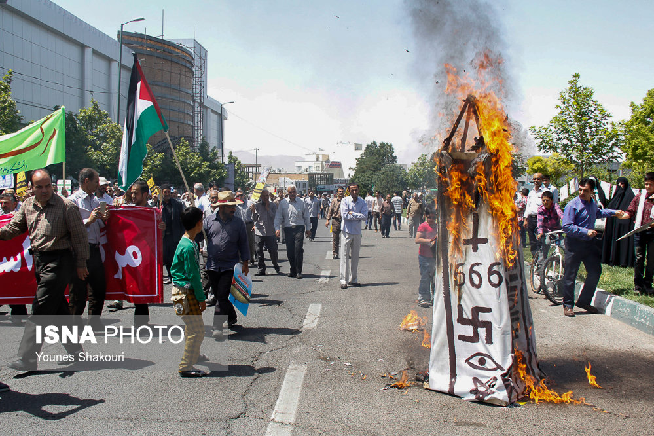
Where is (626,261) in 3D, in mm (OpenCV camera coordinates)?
(6107, 889, 10602)

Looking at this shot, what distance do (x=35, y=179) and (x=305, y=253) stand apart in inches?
436

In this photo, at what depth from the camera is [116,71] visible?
219 feet

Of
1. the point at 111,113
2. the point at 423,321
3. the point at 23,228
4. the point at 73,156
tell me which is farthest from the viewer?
the point at 111,113

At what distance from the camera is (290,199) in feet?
37.4

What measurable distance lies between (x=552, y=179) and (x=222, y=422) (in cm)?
2095

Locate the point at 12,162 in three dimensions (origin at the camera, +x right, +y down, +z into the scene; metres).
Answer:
(-4.51, -0.80, 7.45)

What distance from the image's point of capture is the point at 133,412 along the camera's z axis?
3977 millimetres

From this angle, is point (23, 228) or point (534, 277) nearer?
point (23, 228)

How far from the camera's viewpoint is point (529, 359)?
438 centimetres

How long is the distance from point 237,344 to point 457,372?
2.63 metres

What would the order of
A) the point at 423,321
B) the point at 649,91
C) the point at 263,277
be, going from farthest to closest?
the point at 649,91 → the point at 263,277 → the point at 423,321

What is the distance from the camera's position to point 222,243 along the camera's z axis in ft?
20.6

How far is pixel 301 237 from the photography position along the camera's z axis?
428 inches

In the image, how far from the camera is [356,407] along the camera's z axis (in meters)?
4.08

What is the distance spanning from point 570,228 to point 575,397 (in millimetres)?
3423

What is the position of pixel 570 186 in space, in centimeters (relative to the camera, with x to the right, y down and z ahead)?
(646, -82, 1377)

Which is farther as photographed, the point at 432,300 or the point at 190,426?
the point at 432,300

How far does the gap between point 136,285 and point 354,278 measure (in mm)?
4506

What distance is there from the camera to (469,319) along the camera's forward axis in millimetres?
4312

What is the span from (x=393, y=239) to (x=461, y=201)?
1598 cm

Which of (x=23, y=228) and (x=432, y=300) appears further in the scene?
(x=432, y=300)

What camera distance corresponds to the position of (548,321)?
22.8ft
